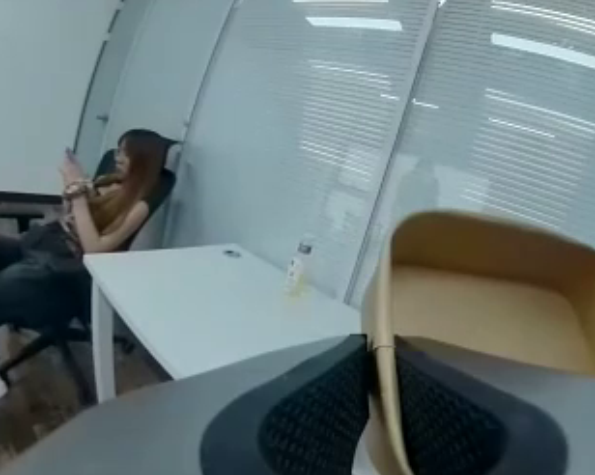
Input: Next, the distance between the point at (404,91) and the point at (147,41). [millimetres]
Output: I'd say 1989 millimetres.
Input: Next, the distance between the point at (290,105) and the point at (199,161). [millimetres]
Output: I'd say 577 millimetres.
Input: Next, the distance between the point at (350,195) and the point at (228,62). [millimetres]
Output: I'd say 954 millimetres.
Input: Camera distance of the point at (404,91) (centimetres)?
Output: Its depth is about 84.3 centimetres.
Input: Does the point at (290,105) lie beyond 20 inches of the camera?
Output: Yep.
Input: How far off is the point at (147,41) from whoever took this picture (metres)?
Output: That's 1.810 metres.
